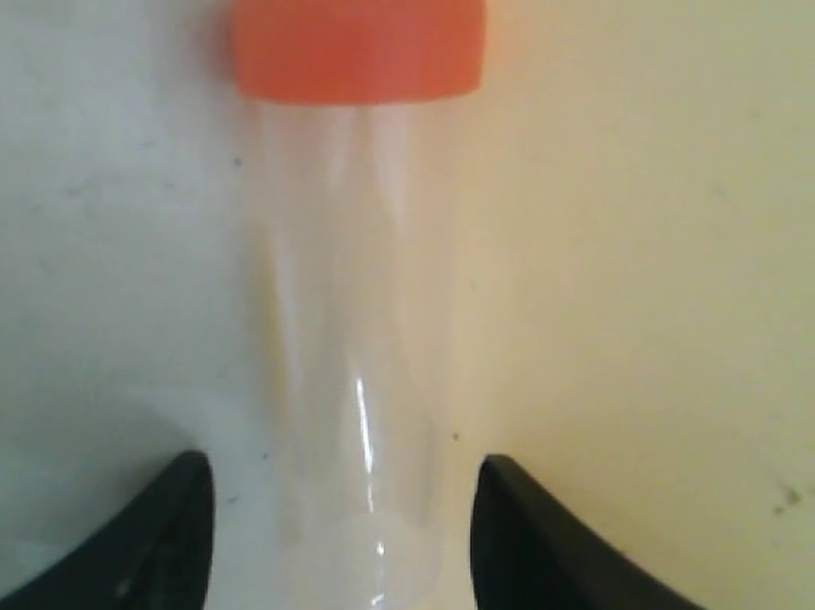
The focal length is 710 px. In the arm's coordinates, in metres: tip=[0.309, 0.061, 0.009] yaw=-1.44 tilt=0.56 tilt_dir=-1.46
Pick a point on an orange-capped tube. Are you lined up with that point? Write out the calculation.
Orange-capped tube: at (355, 361)
Where the gripper would land: (317, 473)
Error right in the image ≈ 0.006 m
Error up in the image ≈ 0.021 m
Image right, in the arm's axes = (cos(yaw), sin(yaw)) = (cos(-1.44), sin(-1.44)) = (0.130, -0.991)
Image up, in the arm's axes = (-sin(yaw), cos(yaw)) = (0.991, 0.130)
Move = error right × image right + error up × image up = 0.006 × (0.130, -0.991) + 0.021 × (0.991, 0.130) = (0.022, -0.003) m
Goal = tip + move = (0.309, 0.061) + (0.022, -0.003) = (0.331, 0.058) m
Length of the move = √(0.022² + (-0.003)²) = 0.022 m
Lined up (within 0.02 m)? 0.022 ≥ 0.02, so no
